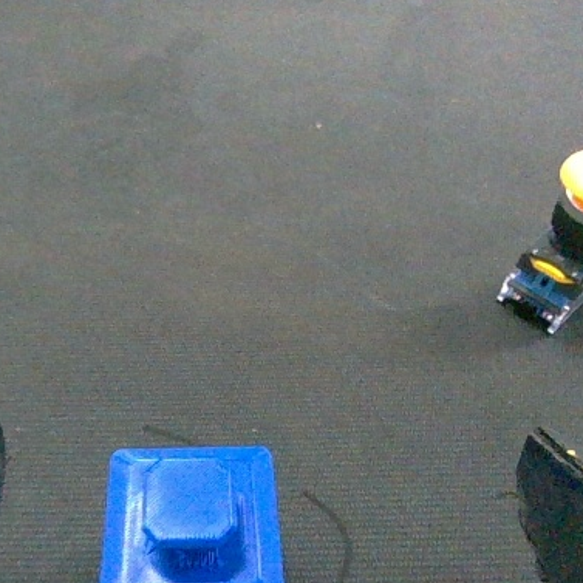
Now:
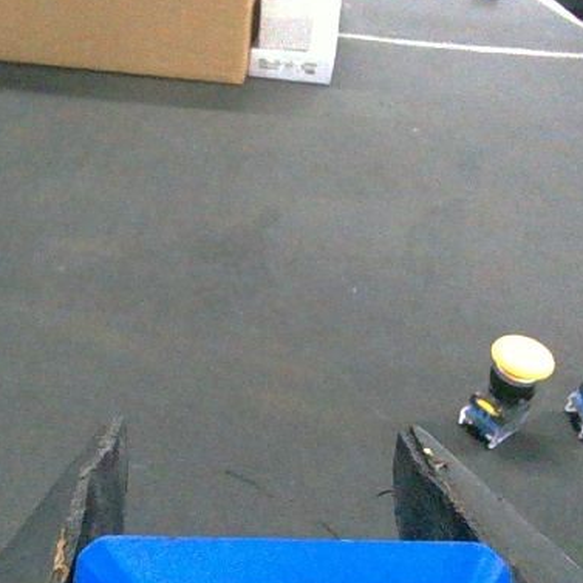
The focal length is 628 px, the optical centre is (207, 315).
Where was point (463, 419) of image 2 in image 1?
[504, 294]
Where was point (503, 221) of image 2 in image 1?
[506, 17]
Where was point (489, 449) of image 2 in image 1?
[549, 335]
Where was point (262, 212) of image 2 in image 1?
[178, 36]
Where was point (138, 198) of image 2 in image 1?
[1, 35]
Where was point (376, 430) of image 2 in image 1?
[376, 328]
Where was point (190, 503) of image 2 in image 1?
[88, 493]
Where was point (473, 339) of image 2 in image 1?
[499, 174]
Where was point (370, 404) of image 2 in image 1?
[361, 288]
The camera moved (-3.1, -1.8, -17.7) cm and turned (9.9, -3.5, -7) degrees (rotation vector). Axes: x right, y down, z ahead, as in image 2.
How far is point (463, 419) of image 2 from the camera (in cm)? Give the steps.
In image 1: (504, 294)
Lens distortion: small
With the camera's turn undone = (504, 294) rotated by (-9.9, 3.5, 7) degrees = (551, 445)
Disparity in x = 551 − 463 = 88 px
Pixels from centre = 551 − 207 = 344 px
Depth = (focal length × move right − pixels from centre × move ahead) / disparity = (628 × (-3.1) − 344 × (-17.7)) / 88 = (-1946.8 − (-6088.8)) / 88 = 4142 / 88 = 47.1 cm
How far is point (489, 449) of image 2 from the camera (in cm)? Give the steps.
In image 1: (549, 335)
Lens distortion: small
With the camera's turn undone = (549, 335) rotated by (-9.9, 3.5, 7) degrees = (599, 495)
Disparity in x = 599 − 489 = 110 px
Pixels from centre = 599 − 207 = 392 px
Depth = (focal length × move right − pixels from centre × move ahead) / disparity = (628 × (-3.1) − 392 × (-17.7)) / 110 = (-1946.8 − (-6938.4)) / 110 = 4991.6 / 110 = 45.4 cm
